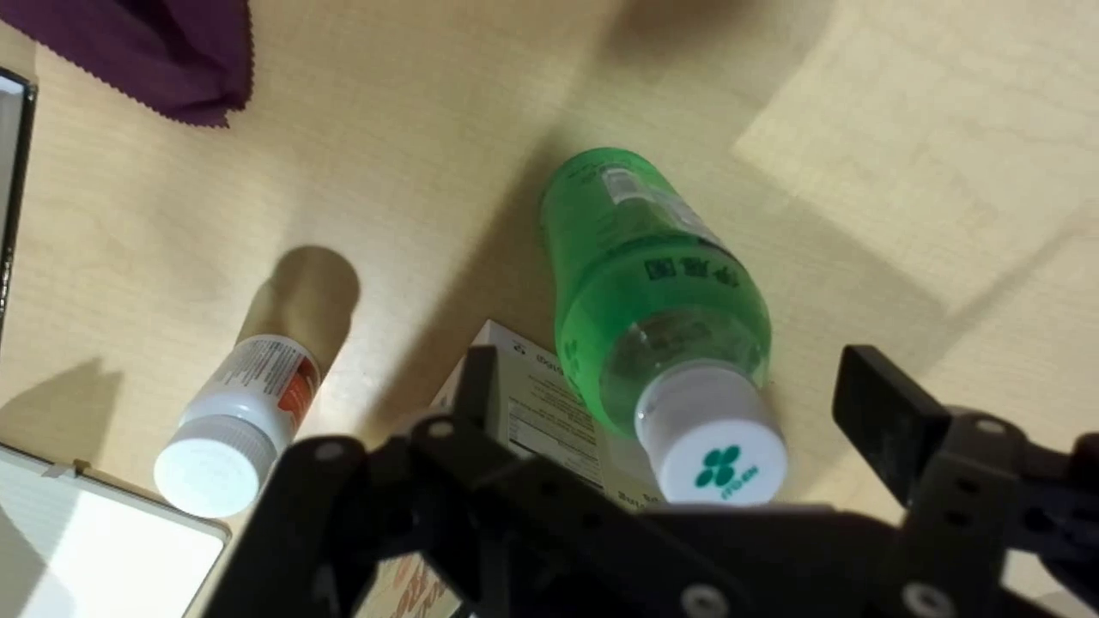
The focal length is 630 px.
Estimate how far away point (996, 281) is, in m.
0.36
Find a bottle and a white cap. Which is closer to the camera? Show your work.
Bottle: pixel (662, 310), depth ≈ 16.5 cm
White cap: pixel (707, 432), depth ≈ 13.6 cm
Depths: 13.6 < 16.5
Answer: white cap
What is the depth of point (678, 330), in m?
0.16
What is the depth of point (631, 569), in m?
0.07
